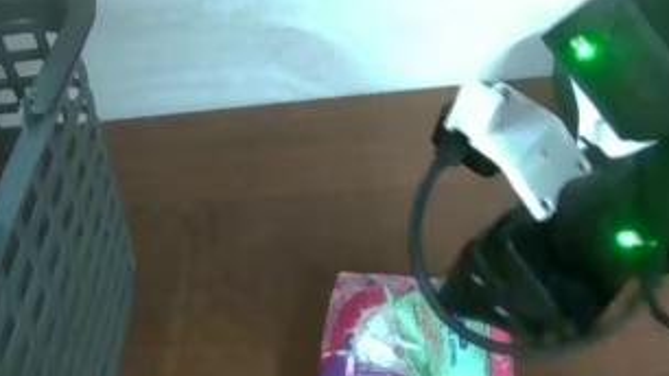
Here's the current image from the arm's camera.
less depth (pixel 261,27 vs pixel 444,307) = pixel 444,307
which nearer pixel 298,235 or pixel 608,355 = pixel 608,355
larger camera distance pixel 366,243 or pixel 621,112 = pixel 366,243
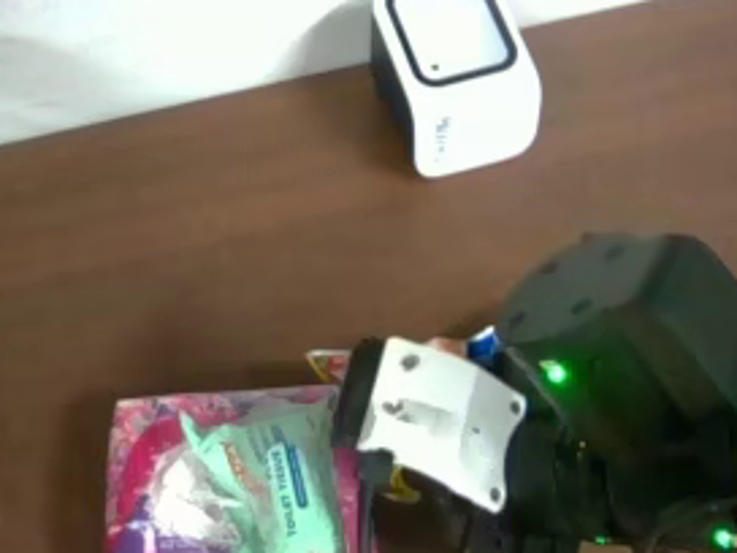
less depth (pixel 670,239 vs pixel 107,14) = pixel 670,239
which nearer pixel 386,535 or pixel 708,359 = pixel 708,359
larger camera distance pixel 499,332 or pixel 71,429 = pixel 71,429
